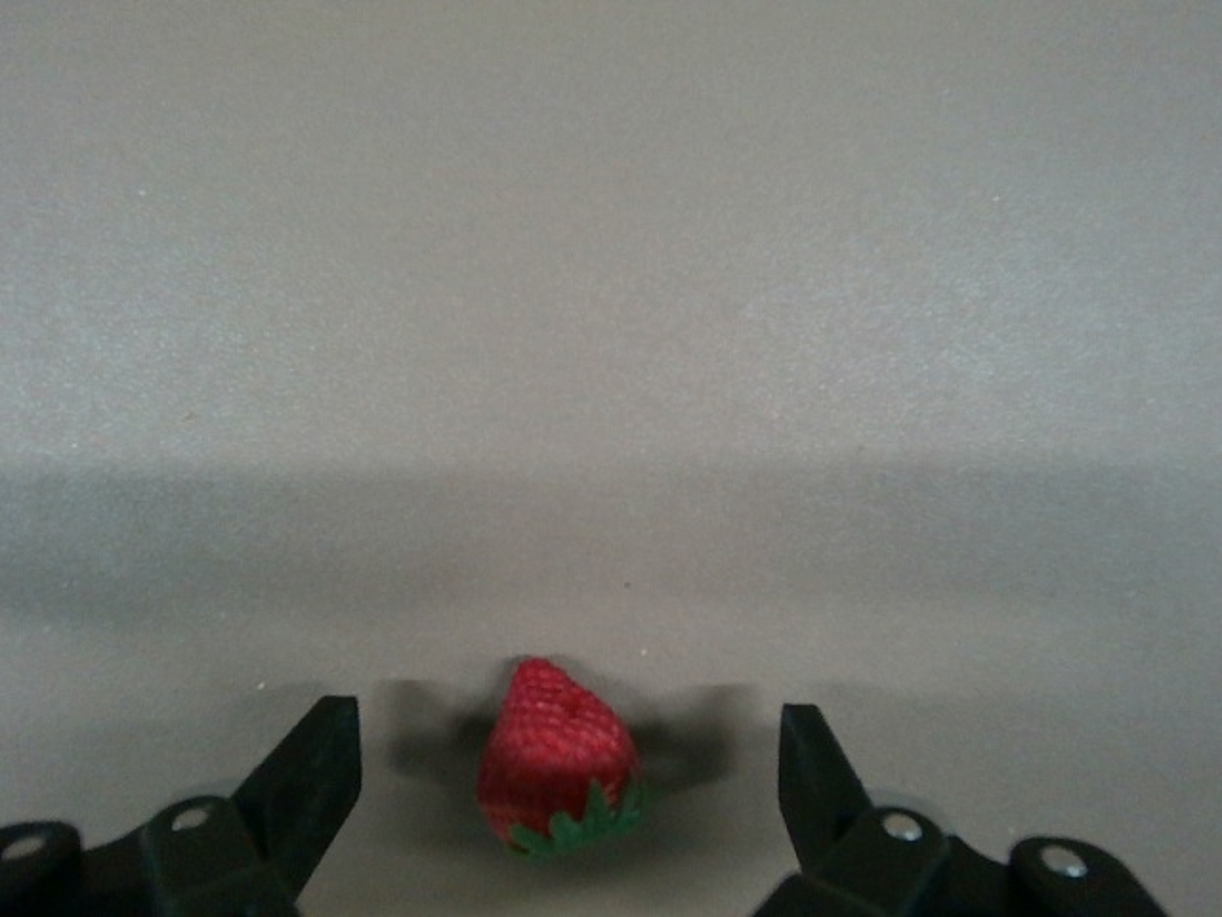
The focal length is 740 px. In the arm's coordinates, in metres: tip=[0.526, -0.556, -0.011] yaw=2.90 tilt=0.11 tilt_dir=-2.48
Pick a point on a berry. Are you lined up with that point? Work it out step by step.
Berry: pixel (556, 757)
Going straight down, the gripper lands at: (570, 746)
Gap right in the image ≈ -0.003 m
Gap up in the image ≈ 0.008 m
Image right, in the arm's axes = (cos(yaw), sin(yaw)) = (cos(2.90), sin(2.90)) = (-0.971, 0.239)
Image up, in the arm's axes = (-sin(yaw), cos(yaw)) = (-0.239, -0.971)
Move = gap right × image right + gap up × image up = -0.003 × (-0.971, 0.239) + 0.008 × (-0.239, -0.971) = (0.001, -0.008) m
Target = tip + move = (0.526, -0.556) + (0.001, -0.008) = (0.527, -0.564) m
Distance to move = √(0.001² + (-0.008)²) = 0.008 m
Lined up (within 0.02 m)? 0.008 < 0.02, so yes
